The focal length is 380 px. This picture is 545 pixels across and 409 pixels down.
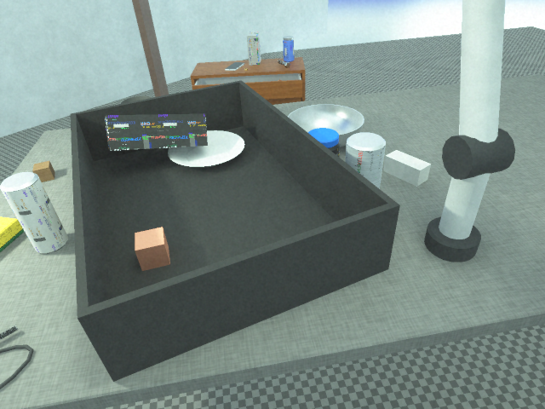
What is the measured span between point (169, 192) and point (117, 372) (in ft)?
1.28

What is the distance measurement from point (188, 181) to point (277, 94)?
148.3cm

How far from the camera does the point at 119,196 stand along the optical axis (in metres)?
0.77

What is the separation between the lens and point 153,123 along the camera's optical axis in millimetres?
796

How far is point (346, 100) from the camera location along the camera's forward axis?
1.12 metres

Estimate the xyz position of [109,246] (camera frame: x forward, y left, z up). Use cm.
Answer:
(64.3, 27.7, -7.2)

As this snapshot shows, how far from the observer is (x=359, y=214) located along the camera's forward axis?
0.49 meters

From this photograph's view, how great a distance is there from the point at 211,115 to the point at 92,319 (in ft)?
2.17

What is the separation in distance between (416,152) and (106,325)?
0.72m

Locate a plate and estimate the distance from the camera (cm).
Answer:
(210, 153), 88.4 cm

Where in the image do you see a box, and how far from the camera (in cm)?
(155, 131), 80.0 cm

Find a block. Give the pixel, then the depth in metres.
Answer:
(152, 249), 0.574 metres

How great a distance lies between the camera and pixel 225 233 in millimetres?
656

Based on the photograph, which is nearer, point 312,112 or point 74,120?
point 74,120

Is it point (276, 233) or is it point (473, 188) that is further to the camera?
point (276, 233)

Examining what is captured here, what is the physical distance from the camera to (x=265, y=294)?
0.48 m

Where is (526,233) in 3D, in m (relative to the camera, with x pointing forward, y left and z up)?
(0.620, -0.416, -0.047)

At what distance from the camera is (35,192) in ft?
1.91

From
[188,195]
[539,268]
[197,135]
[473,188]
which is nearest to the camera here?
[473,188]

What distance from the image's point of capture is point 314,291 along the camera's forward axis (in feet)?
1.72
